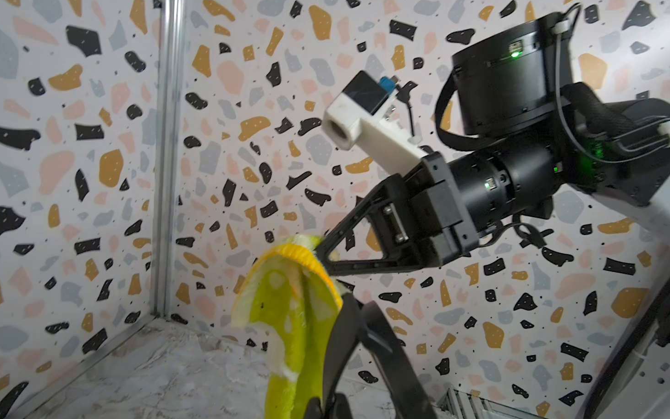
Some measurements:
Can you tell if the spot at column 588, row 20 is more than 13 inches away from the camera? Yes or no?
yes
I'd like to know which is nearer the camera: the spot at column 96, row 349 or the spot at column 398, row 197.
the spot at column 398, row 197
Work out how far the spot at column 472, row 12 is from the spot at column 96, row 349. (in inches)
approx. 36.2 inches
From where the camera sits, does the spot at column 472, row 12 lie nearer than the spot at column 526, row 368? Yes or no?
yes
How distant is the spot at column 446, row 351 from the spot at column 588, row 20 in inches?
approx. 24.8 inches
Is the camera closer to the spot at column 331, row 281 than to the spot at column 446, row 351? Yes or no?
yes
